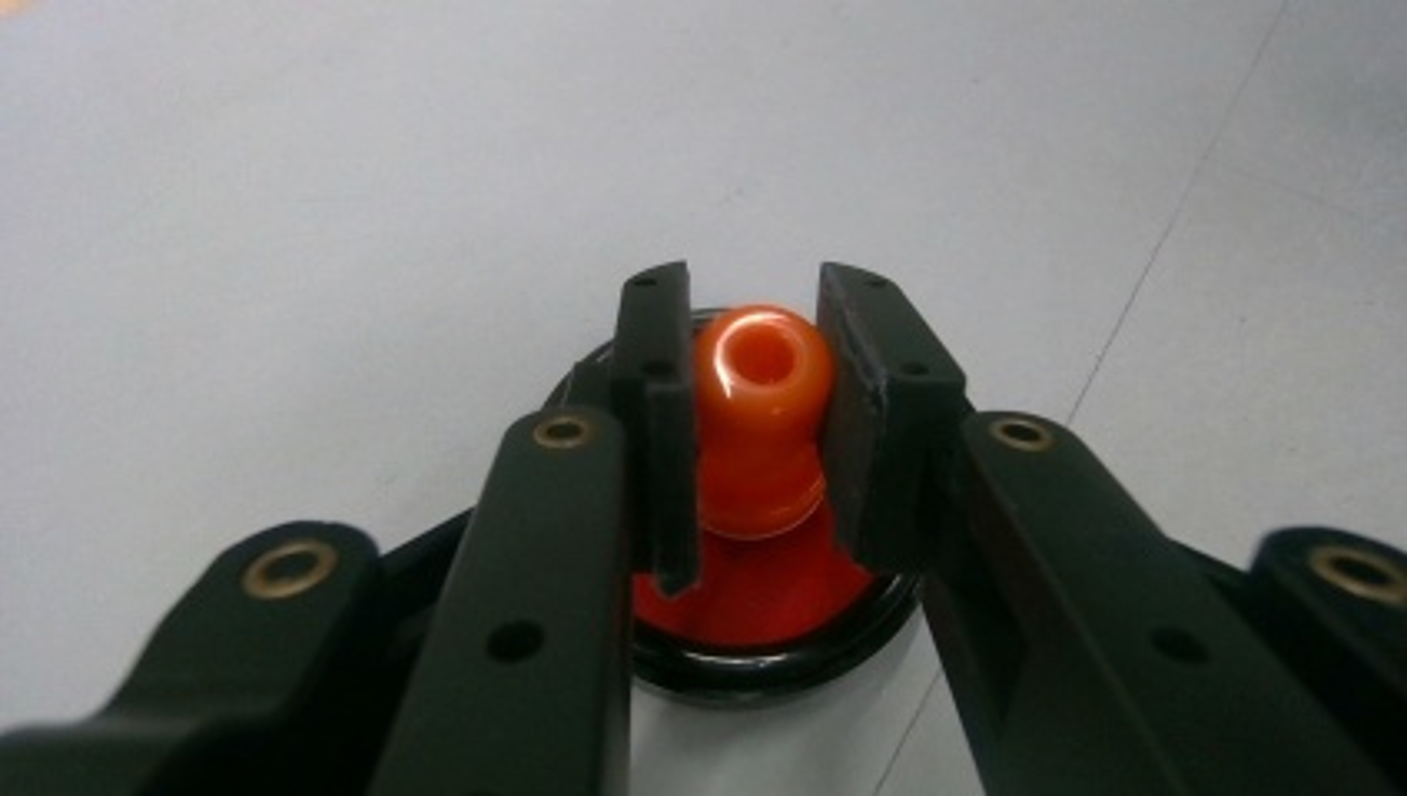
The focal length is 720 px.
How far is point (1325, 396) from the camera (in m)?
0.140
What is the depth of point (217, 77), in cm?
19.0
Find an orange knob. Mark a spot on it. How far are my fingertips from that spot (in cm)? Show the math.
Where the fingertips would meet: pixel (735, 367), depth ≈ 10.8 cm
Orange knob: pixel (764, 373), depth ≈ 9.9 cm
Ahead = object depth - fingertip depth = 9.9 - 10.8 = -0.9 cm
Right of the fingertips ≈ 0.4 cm
Down from the fingertips ≈ 0.1 cm
Straight-line distance = sqrt(ahead^2 + right^2 + down^2) = sqrt((-0.9)^2 + 0.4^2 + 0.1^2) = 1.0 cm
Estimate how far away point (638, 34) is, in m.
0.204
